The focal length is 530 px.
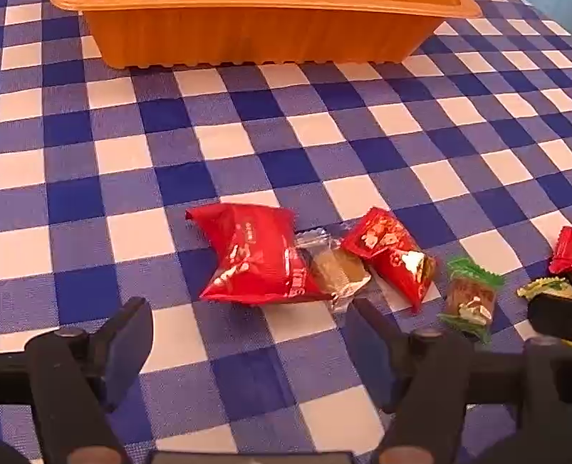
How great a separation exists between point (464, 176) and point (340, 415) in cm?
16.8

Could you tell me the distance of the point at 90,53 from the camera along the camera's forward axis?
31.8cm

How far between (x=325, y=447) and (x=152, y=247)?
0.377 ft

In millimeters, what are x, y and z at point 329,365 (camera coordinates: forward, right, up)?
(211, 18, -54)

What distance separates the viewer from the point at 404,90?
1.135 ft

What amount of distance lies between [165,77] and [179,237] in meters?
0.12

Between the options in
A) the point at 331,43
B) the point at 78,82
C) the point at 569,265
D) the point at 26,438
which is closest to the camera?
the point at 26,438

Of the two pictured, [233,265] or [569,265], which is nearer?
[233,265]

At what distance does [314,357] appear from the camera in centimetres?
21.3

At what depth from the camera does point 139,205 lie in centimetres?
24.8

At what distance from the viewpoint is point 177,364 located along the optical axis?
0.657 feet

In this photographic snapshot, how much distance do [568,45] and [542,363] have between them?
48.4 centimetres

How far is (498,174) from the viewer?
1.008 feet

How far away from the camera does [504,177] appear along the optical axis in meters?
0.30

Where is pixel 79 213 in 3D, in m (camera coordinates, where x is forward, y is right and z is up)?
(0.238, -0.097, 0.008)

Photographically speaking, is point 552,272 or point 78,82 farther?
point 78,82

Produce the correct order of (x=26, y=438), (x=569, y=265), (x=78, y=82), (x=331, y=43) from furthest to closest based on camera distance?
(x=331, y=43) → (x=78, y=82) → (x=569, y=265) → (x=26, y=438)

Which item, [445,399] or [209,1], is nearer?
[445,399]

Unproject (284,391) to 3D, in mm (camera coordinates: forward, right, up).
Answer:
(201, 0, -62)

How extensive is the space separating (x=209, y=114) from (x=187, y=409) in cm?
17.2

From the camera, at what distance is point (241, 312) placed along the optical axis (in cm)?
22.1

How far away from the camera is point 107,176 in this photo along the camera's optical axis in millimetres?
256
